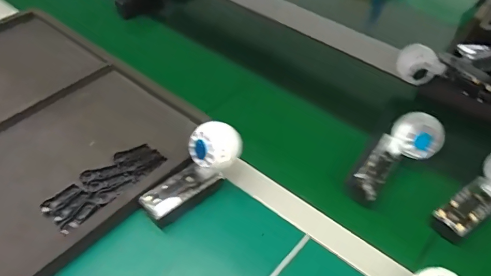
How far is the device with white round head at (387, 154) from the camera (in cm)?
55.0
